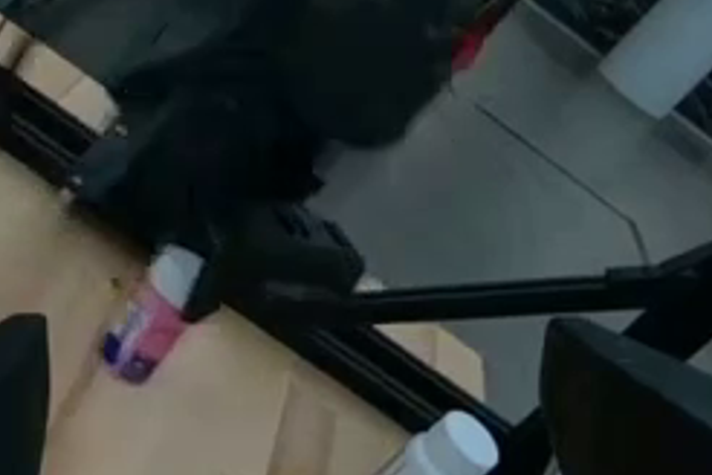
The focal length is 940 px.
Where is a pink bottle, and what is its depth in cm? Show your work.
Position in the image: (140, 340)
Opposite edges: (117, 376), (193, 256)
Size in the image = sqrt((193 - 117)^2 + (376 - 256)^2) = 142 px
Actual size ≈ 8.3 cm
Depth = focal length * actual size / size in the image = 940 * 8.3 / 142 = 54.9 cm
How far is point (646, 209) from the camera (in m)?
4.45
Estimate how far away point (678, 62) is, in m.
5.05
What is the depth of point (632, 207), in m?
4.40
